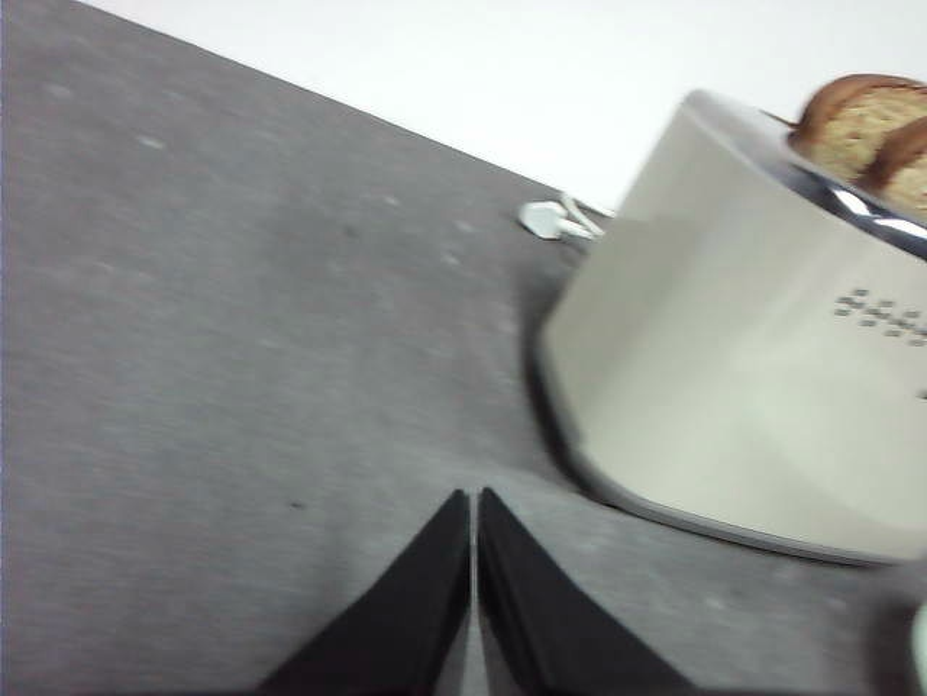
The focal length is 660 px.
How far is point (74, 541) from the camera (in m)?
0.21
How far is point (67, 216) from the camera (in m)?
0.35
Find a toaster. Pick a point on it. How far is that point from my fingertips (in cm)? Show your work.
Where the fingertips would meet: pixel (479, 506), depth: about 12.3 cm
Toaster: pixel (753, 377), depth: about 27.6 cm
Ahead = object depth - fingertip depth = 27.6 - 12.3 = 15.3 cm
Right of the fingertips: about 11.6 cm
Down from the fingertips: about -1.7 cm
Total distance = sqrt(ahead^2 + right^2 + down^2) = sqrt(15.3^2 + 11.6^2 + (-1.7)^2) = 19.3 cm
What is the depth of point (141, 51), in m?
0.58
